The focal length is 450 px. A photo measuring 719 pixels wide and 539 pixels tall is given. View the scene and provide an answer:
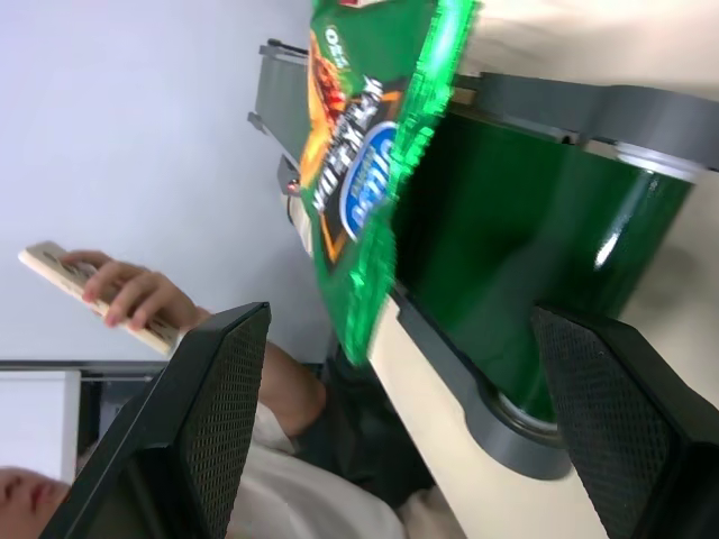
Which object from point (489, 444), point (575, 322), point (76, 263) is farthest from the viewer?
point (76, 263)

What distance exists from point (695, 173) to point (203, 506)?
0.388 feet

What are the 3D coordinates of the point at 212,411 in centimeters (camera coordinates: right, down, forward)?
(-2.3, 2.2, 6.9)

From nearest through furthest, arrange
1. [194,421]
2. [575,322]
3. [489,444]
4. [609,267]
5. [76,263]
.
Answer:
1. [194,421]
2. [575,322]
3. [609,267]
4. [489,444]
5. [76,263]

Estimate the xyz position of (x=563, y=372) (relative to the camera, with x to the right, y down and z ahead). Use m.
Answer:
(0.041, 0.020, 0.089)

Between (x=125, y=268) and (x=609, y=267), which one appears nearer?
(x=609, y=267)

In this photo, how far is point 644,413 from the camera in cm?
6.4

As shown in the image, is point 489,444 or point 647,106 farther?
point 489,444

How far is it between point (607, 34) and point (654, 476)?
207mm

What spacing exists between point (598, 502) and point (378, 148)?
11.2cm

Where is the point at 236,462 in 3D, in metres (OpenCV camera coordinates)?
(-0.022, 0.034, 0.079)

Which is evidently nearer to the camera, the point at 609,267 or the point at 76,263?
the point at 609,267

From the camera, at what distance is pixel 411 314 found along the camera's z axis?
193 millimetres

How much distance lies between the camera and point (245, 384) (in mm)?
86

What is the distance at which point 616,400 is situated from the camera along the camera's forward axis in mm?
70

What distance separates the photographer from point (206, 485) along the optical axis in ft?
0.214

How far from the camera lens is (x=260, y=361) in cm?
9.8

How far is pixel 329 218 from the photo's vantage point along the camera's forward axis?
0.560 feet

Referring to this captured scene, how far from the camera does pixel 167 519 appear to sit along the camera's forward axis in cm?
6.2

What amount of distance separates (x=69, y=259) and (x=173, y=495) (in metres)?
0.463

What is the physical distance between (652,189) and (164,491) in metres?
0.114

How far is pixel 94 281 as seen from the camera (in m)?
0.420

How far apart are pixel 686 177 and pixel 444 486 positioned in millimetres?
244
